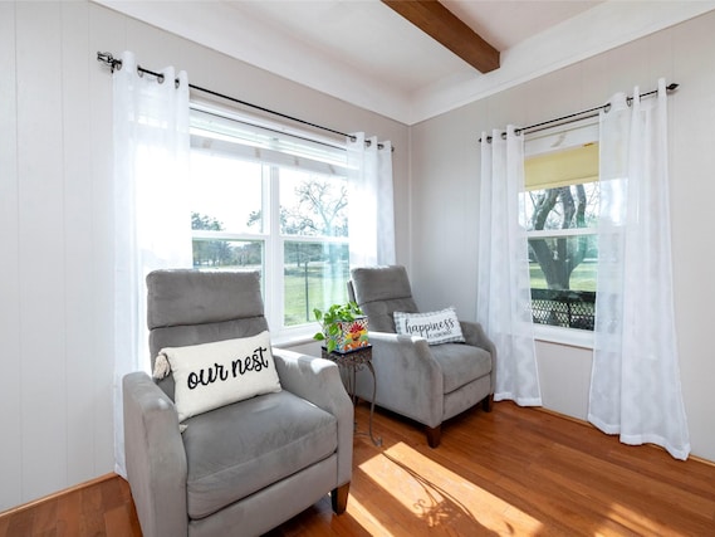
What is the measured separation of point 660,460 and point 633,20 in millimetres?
2532

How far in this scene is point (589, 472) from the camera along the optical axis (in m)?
1.81

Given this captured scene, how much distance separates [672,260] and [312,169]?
2375 mm

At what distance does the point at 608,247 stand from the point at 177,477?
2490mm

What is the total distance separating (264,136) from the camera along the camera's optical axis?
2457 millimetres

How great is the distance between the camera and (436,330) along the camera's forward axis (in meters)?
2.52

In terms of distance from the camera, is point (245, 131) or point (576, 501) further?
point (245, 131)

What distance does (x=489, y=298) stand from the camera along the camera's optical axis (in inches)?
108

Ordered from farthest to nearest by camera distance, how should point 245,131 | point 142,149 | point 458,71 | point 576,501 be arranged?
point 458,71 → point 245,131 → point 142,149 → point 576,501

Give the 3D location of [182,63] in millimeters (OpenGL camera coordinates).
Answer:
(-1006, 1185, -2089)

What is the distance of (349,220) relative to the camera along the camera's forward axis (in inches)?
114

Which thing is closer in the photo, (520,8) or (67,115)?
(67,115)

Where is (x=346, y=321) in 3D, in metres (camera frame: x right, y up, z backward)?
(-0.06, -0.31, -2.06)

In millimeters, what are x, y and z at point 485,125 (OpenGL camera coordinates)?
(1036, 1154, -2822)

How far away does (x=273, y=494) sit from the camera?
133 cm

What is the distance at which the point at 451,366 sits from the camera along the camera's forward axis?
219cm

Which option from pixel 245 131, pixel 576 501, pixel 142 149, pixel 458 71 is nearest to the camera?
pixel 576 501

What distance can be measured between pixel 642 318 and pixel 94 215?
9.99 ft

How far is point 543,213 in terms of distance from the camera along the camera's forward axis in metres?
2.59

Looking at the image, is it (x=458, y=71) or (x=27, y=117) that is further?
(x=458, y=71)

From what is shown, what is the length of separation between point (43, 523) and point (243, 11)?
2.85 meters

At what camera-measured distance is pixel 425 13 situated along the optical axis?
207 centimetres

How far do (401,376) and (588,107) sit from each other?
214 cm
